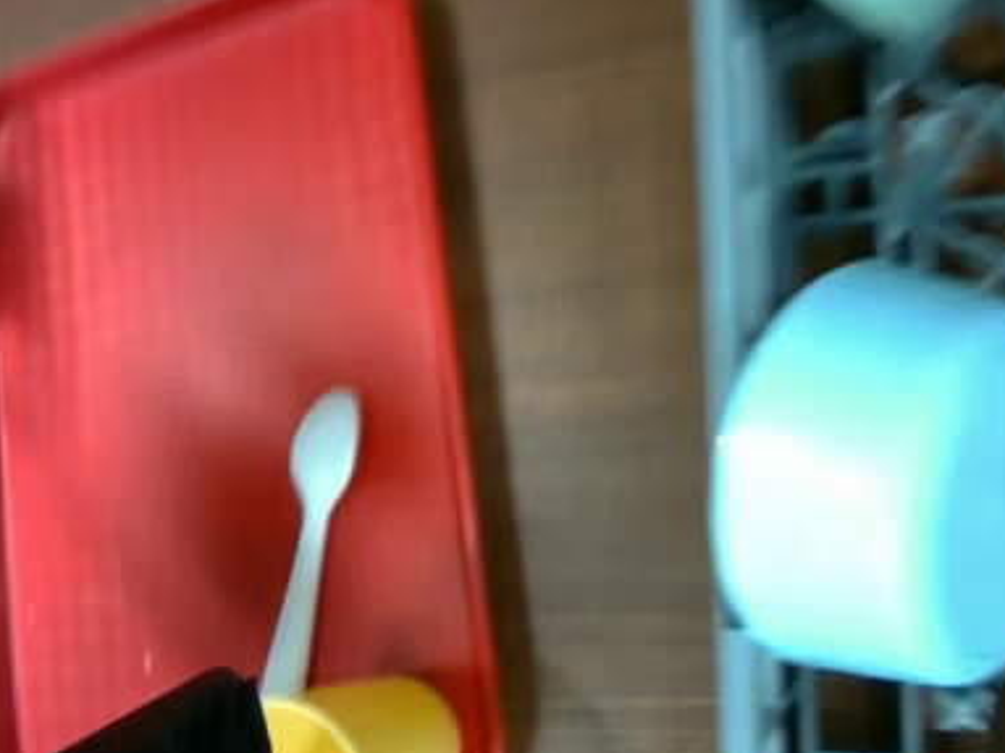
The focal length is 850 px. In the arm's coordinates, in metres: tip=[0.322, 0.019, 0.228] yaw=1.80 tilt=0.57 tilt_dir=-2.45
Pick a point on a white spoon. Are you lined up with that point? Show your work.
White spoon: at (329, 431)
Going straight down, the gripper lands at: (754, 580)
Error right in the image ~ -0.203 m
Error up in the image ~ 0.043 m
Image right, in the arm's axes = (cos(yaw), sin(yaw)) = (cos(1.80), sin(1.80)) = (-0.227, 0.974)
Image up, in the arm's axes = (-sin(yaw), cos(yaw)) = (-0.974, -0.227)
Move = error right * image right + error up * image up = -0.203 * (-0.227, 0.974) + 0.043 * (-0.974, -0.227) = (0.004, -0.207) m
New position = tip + move = (0.322, 0.019) + (0.004, -0.207) = (0.326, -0.188) m
Distance to move = sqrt(0.004**2 + (-0.207)**2) = 0.207 m
Lined up (within 0.02 m)? 0.207 >= 0.02, so no
